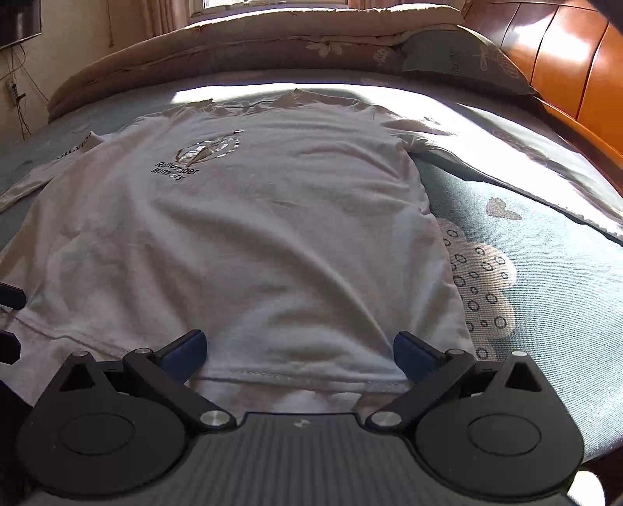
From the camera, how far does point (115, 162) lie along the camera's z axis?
32.0 centimetres

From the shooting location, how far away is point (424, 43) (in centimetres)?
62.5

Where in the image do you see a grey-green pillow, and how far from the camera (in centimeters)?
(460, 58), 57.8 centimeters

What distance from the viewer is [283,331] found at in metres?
0.15

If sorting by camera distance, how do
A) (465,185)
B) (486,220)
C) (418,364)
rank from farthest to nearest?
(465,185) → (486,220) → (418,364)

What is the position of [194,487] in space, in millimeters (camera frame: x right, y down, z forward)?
(-18, 37, 36)

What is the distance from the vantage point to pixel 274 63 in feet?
2.57

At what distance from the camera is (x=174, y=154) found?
1.043 feet

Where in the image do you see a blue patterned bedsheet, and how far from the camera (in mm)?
(545, 249), 188 mm

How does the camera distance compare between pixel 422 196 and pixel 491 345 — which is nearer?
pixel 491 345

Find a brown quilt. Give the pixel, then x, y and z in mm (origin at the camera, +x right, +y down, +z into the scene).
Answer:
(234,51), at (-225, -734, 769)

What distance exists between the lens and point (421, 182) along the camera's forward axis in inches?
10.01

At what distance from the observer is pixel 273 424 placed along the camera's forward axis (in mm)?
56

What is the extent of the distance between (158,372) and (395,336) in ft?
0.38

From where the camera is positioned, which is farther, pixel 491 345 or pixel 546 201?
pixel 546 201

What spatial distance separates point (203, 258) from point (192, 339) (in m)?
0.07

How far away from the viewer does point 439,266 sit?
0.18m

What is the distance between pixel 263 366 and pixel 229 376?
0.02m

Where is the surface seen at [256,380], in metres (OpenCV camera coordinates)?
(-0.021, 0.054, 0.131)

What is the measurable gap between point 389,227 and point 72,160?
503mm
